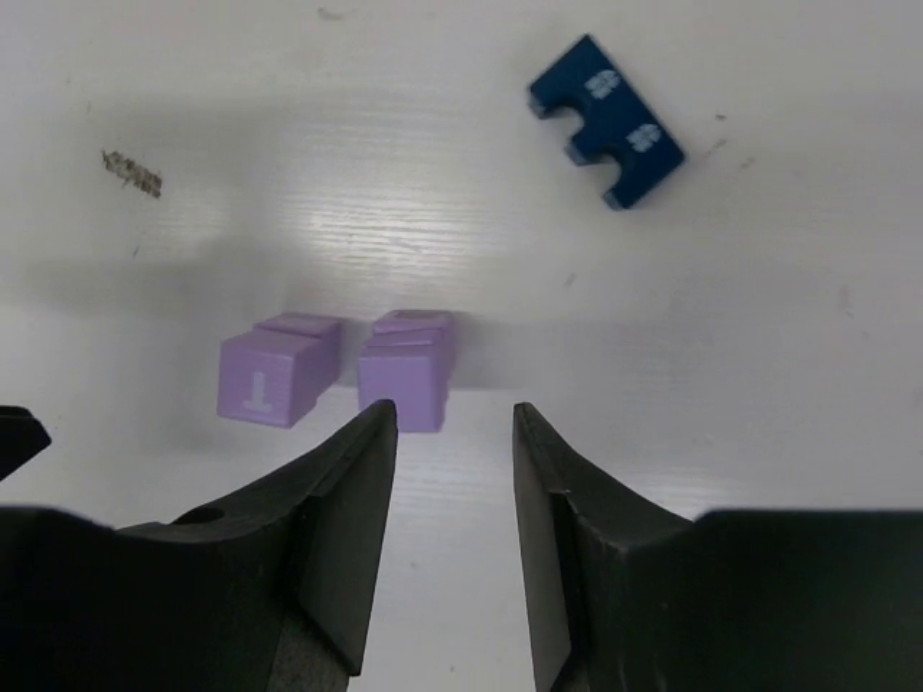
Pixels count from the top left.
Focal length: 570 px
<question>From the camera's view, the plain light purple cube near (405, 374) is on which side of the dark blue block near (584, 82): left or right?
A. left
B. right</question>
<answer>A</answer>
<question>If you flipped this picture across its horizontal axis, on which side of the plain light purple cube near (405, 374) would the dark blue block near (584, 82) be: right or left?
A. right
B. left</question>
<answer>A</answer>
